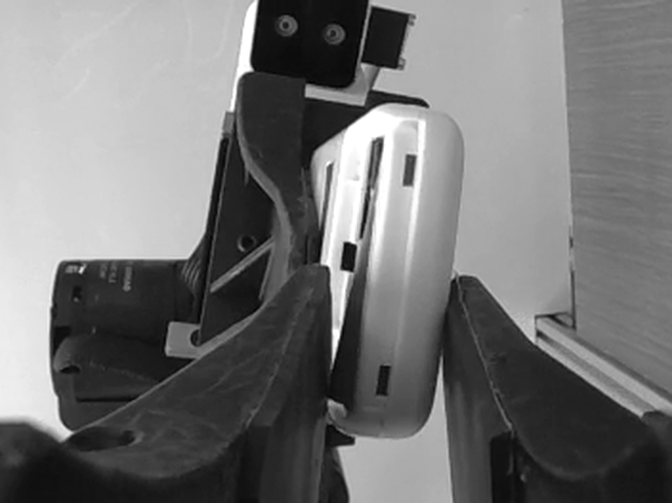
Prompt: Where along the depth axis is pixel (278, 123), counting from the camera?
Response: 0.266 meters.

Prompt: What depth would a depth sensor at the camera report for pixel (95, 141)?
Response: 0.677 meters.

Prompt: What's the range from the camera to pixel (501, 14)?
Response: 0.704 meters.

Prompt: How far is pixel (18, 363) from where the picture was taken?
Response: 0.702 meters.

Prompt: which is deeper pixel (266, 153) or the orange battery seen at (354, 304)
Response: Pixel (266, 153).

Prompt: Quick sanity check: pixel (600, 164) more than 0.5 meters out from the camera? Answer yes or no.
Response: Yes.

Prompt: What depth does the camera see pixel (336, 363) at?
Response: 0.132 meters.

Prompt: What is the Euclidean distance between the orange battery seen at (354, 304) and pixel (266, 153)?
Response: 0.129 meters.

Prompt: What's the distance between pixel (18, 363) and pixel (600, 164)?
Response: 0.492 meters.

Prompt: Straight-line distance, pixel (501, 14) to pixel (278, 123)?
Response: 0.497 meters.

